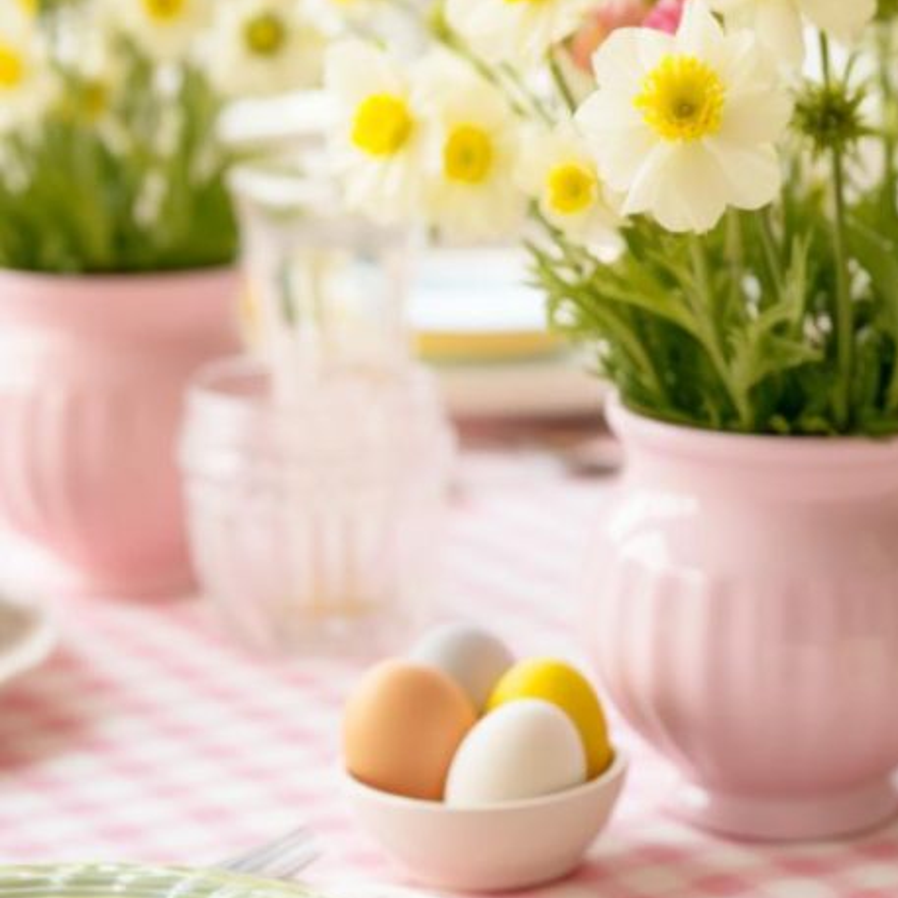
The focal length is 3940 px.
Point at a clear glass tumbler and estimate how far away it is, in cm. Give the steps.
Pixel: (317, 505)
Edge pixels: (260, 362), (362, 655)
Size in pixels = sqrt((362 - 260)^2 + (655 - 362)^2) = 310 px
Real size: about 12.8 cm
Distance = focal length * real size / size in pixels = 3940 * 12.8 / 310 = 162.7 cm
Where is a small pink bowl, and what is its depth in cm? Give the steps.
Pixel: (490, 832)
Edge pixels: (372, 840), (604, 824)
Size in pixels = sqrt((604 - 372)^2 + (840 - 824)^2) = 233 px
Real size: about 7.8 cm
Distance = focal length * real size / size in pixels = 3940 * 7.8 / 233 = 131.9 cm
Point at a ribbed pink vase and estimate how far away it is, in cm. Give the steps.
Pixel: (788, 617)
Edge pixels: (729, 437), (857, 830)
Size in pixels = sqrt((857 - 729)^2 + (830 - 437)^2) = 413 px
Real size: about 14.5 cm
Distance = focal length * real size / size in pixels = 3940 * 14.5 / 413 = 138.3 cm
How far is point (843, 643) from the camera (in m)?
1.367
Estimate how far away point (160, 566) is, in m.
1.727
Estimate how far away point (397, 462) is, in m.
1.626
